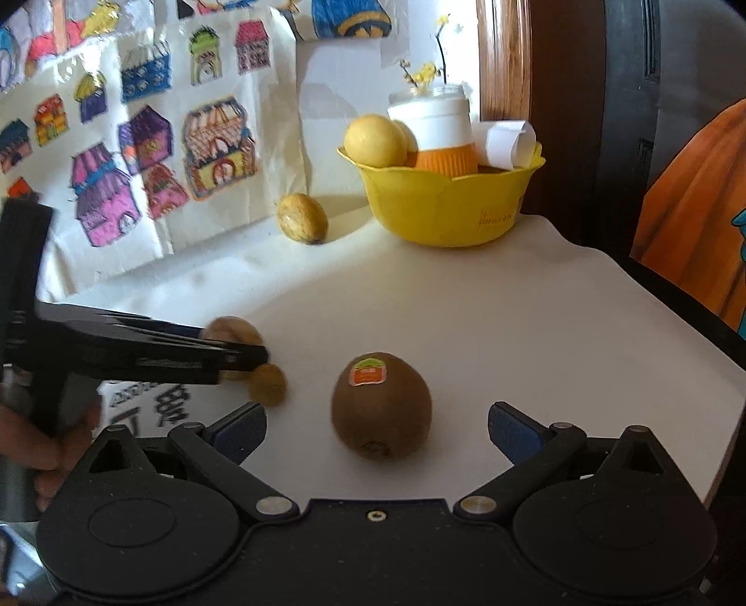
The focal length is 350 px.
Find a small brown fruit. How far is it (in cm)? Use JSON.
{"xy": [382, 404], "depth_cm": 17.2}
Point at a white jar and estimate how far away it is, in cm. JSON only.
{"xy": [433, 114], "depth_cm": 28.3}
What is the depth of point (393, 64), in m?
0.356
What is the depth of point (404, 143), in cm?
29.4
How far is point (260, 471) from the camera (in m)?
0.191
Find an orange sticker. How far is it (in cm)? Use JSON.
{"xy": [369, 371], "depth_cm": 18.4}
